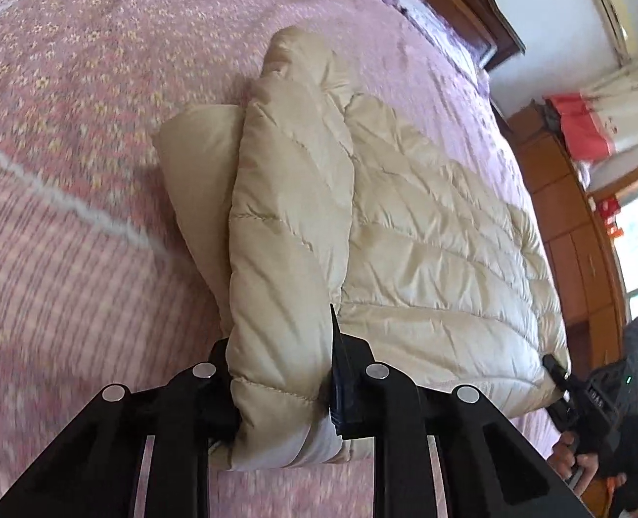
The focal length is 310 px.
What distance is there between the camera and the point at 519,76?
1.56 metres

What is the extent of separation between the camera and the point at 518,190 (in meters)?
0.86

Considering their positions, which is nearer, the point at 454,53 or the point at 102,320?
the point at 102,320

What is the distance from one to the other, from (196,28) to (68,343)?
0.30 metres

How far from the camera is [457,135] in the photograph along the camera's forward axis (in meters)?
0.57

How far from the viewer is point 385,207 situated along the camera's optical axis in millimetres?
220

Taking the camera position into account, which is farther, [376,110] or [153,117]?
[376,110]

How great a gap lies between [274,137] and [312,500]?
0.680 feet

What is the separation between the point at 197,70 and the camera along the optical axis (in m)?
0.20

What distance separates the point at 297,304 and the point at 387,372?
34 millimetres

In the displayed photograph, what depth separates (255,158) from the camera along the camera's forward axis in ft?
0.38

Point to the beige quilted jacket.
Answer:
(419,232)

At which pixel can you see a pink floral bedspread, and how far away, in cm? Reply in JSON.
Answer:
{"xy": [48, 133], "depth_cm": 11.4}

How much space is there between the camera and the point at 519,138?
5.815 feet

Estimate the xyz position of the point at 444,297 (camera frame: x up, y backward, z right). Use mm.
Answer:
(-31, -222, 99)

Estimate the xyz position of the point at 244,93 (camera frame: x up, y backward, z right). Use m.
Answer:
(0.144, -0.228, -0.063)

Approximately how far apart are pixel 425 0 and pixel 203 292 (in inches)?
75.22

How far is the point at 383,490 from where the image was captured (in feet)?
0.14

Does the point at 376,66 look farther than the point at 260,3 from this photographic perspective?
Yes
